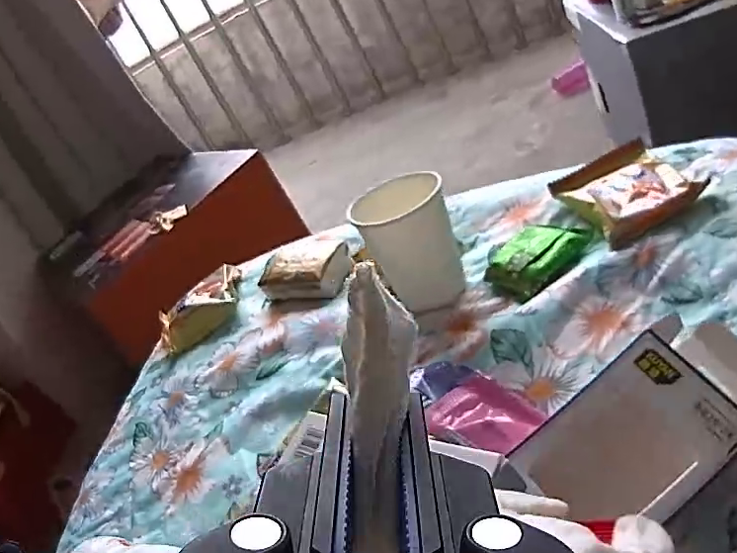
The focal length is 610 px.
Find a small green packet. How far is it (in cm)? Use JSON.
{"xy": [534, 255], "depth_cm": 40.8}
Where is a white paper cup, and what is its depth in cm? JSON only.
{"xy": [409, 239], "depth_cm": 39.9}
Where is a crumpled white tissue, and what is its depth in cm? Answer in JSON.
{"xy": [379, 355], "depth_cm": 10.5}
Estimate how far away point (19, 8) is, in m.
1.08
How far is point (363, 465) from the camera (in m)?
0.10
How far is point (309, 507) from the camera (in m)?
0.09
